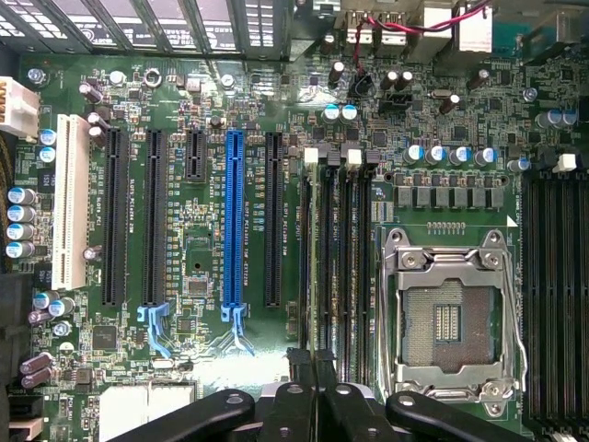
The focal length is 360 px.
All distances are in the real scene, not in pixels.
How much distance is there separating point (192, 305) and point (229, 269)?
0.029 meters

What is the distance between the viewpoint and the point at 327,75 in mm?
201

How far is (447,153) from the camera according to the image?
20.3cm

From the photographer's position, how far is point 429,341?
0.642 feet

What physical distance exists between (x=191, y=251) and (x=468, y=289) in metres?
0.152

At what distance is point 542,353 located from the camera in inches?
7.86

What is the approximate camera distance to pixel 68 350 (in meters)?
0.187

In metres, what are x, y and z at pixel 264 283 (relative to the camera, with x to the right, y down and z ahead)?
(-0.015, 0.031, 0.192)

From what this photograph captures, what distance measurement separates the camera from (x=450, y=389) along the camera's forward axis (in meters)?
0.194

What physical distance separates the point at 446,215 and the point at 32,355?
23.3 cm

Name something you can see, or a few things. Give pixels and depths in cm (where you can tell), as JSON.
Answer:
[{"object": "socket", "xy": [451, 319], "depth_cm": 19.7}, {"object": "ram", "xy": [312, 259]}]

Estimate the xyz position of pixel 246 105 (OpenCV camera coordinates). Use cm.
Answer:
(-2.6, -6.5, 19.7)

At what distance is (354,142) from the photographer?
200mm

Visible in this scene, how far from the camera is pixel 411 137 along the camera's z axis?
0.663ft

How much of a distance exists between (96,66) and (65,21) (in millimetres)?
28
